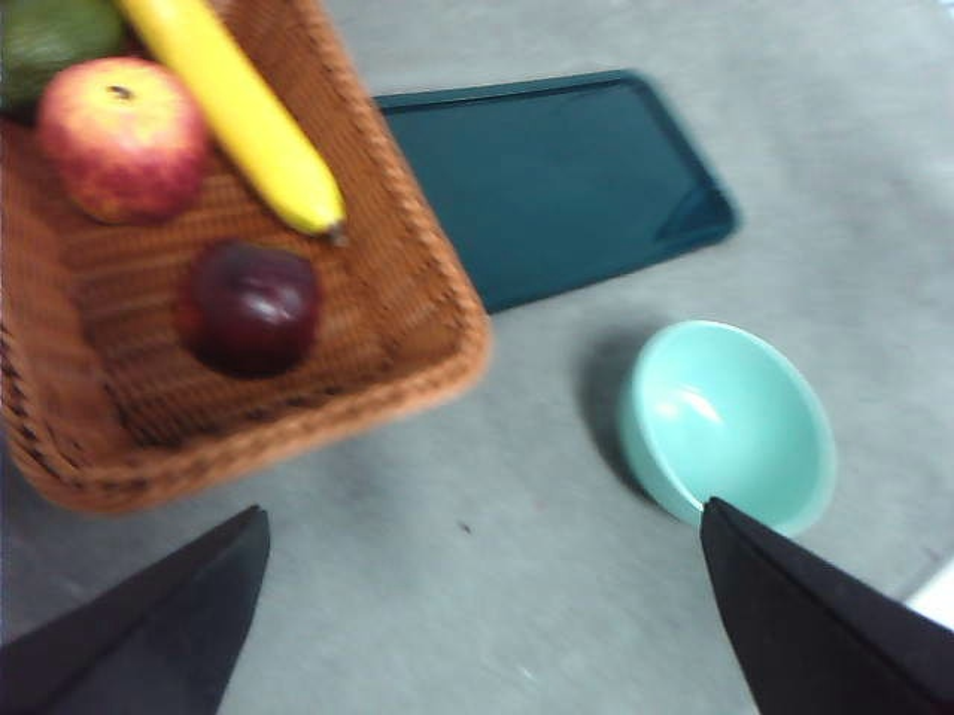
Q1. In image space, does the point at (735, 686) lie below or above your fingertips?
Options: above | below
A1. below

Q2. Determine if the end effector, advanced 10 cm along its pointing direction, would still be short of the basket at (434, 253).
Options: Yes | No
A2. Yes

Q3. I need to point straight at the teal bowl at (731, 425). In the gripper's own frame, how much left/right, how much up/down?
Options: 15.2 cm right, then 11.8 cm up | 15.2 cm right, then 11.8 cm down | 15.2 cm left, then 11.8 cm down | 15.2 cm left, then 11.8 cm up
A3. 15.2 cm right, then 11.8 cm down

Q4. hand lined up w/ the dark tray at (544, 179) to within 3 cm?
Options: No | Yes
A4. No

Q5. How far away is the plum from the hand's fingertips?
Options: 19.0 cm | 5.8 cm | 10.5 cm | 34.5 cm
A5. 19.0 cm

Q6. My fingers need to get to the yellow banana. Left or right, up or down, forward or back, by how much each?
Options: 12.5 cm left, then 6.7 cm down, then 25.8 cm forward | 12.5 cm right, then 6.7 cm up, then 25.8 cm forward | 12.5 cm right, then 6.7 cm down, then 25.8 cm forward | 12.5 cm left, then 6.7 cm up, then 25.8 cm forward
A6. 12.5 cm left, then 6.7 cm up, then 25.8 cm forward

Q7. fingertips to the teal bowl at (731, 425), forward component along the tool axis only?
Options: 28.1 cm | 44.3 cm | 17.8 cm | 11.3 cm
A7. 28.1 cm

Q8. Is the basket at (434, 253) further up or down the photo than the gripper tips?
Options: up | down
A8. up

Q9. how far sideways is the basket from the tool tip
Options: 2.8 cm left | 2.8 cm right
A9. 2.8 cm left

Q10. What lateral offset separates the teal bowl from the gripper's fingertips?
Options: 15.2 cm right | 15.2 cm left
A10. 15.2 cm right

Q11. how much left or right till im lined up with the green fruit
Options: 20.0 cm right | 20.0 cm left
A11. 20.0 cm left

